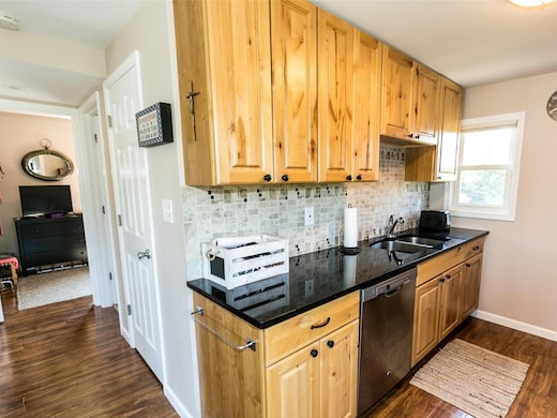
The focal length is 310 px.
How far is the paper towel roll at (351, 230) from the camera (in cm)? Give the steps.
Edges: (351, 206), (350, 248)
True size: about 31.3 cm
Size in the image = sqrt((351 - 350)^2 + (248 - 206)^2) = 42 px
Distance = focal length * true size / size in the image = 310 * 31.3 / 42 = 231.0 cm
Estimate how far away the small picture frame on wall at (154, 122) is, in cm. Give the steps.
Edges: (154, 103), (154, 146)
True size: about 22.1 cm
Size in the image = 146 - 103 = 43 px
Distance = focal length * true size / size in the image = 310 * 22.1 / 43 = 159.3 cm
